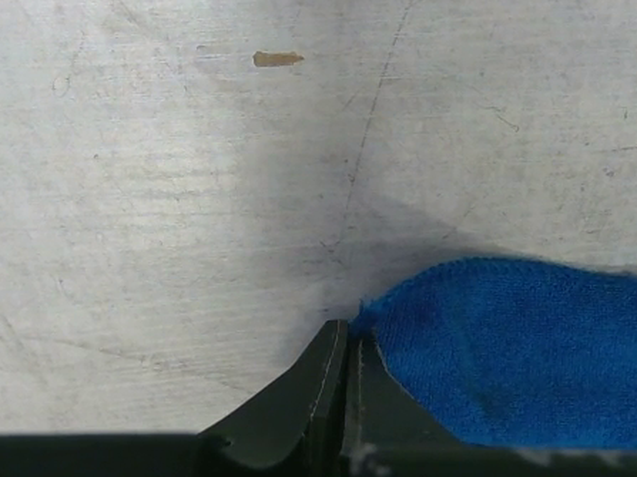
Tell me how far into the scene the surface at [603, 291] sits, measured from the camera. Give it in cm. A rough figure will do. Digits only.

17

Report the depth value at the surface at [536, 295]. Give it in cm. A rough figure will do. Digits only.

17

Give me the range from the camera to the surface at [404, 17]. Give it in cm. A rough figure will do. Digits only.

14

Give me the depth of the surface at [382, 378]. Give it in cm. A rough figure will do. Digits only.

10

